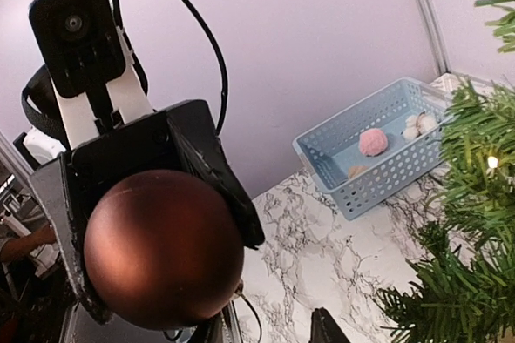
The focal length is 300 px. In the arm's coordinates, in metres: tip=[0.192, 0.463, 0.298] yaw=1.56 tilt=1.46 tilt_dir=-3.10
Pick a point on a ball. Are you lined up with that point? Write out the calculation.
Ball: at (163, 246)
Spot straight below the gripper: (266, 324)
Gap right in the picture ≈ 0.000 m
Gap up in the picture ≈ -0.005 m, ignoring height (the point only appears above the landing spot because of the viewpoint)
Picture right, in the arm's axes = (cos(yaw), sin(yaw)) = (cos(1.56), sin(1.56)) = (0.011, 1.000)
Picture up, in the arm's axes = (-sin(yaw), cos(yaw)) = (-1.000, 0.011)
Move = gap right × picture right + gap up × picture up = 0.000 × (0.011, 1.000) + (-0.005) × (-1.000, 0.011) = (0.005, 0.000) m
Target = tip + move = (0.192, 0.463) + (0.005, 0.000) = (0.197, 0.463) m
Distance to move = √(0.005² + 0.000²) = 0.005 m
Lined up (within 0.02 m)? 0.005 < 0.02, so yes
